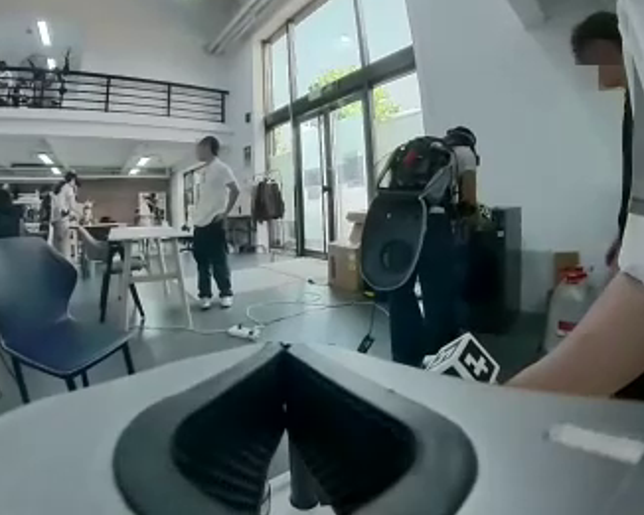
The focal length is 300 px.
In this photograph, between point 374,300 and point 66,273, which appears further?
point 374,300

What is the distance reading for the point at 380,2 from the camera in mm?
3123

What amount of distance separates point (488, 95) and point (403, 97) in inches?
49.02

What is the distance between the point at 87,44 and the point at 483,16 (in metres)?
6.649

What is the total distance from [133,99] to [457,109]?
5776mm

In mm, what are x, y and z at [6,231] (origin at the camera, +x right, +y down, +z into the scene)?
(-2709, -79, 1746)

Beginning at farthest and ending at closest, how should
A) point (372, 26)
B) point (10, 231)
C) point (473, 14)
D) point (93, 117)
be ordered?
point (93, 117) > point (372, 26) > point (473, 14) > point (10, 231)

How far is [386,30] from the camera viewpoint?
319.7 centimetres

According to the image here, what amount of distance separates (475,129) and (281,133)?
362.8cm

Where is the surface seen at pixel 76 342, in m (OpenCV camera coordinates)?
(-0.934, 0.381, 0.938)

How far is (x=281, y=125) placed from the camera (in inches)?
200.09

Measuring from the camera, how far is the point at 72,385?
0.764 m

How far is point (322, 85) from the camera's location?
4.128 meters

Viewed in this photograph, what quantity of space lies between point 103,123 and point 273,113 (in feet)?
10.799

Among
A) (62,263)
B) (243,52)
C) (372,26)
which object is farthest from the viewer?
(243,52)

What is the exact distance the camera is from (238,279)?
3.757 meters

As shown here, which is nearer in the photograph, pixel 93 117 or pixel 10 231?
pixel 10 231

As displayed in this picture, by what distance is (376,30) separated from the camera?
329.8 centimetres

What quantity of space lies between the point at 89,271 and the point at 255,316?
297.0 centimetres

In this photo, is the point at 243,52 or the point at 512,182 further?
the point at 243,52

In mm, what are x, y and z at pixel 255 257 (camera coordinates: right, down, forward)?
(-1150, 17, 5151)

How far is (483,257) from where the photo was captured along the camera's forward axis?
79.80 inches

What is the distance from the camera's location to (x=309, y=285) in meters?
3.502
